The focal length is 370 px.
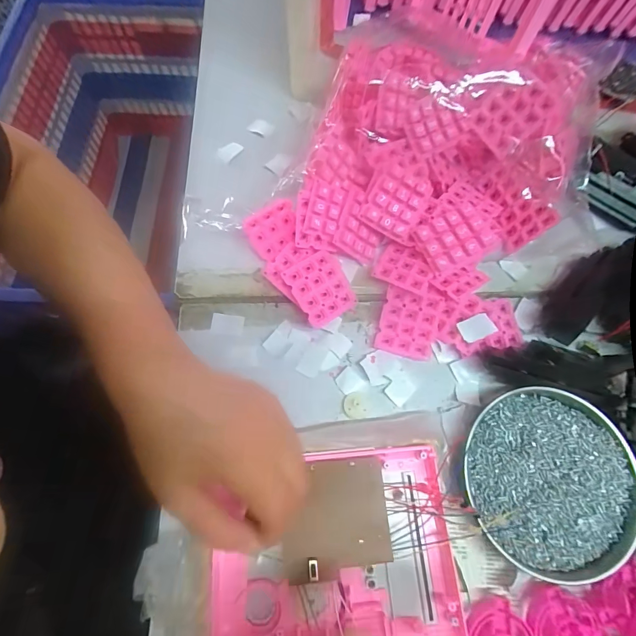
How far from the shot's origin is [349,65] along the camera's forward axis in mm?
333

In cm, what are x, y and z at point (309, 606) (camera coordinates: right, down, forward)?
(-0.6, 19.3, 24.6)

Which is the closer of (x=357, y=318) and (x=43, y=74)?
(x=357, y=318)

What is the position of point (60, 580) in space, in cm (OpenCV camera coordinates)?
(-22.9, 23.3, 32.7)

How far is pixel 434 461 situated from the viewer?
0.28 metres

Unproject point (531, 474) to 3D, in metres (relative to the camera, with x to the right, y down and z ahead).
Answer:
(0.169, 0.124, 0.292)

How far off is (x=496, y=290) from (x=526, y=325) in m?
0.04

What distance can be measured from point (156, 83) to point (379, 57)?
1.01m

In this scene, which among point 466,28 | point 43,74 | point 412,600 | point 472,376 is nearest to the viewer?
point 412,600

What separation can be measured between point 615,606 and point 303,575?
0.22 metres

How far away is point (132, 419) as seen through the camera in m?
0.20

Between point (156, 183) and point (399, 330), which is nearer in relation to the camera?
point (399, 330)

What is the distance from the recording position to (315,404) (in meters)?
0.33

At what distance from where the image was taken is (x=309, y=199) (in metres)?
0.33

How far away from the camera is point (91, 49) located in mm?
1004

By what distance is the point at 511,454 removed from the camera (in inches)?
11.80

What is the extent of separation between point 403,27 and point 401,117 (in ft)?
0.31

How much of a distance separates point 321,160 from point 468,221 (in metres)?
0.14

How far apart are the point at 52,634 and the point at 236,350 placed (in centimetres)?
28.4

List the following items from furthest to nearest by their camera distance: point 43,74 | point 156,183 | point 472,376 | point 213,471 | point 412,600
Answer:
point 156,183 → point 43,74 → point 472,376 → point 412,600 → point 213,471

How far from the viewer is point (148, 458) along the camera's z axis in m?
0.20

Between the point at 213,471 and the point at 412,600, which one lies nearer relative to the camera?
the point at 213,471

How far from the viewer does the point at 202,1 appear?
0.84 metres
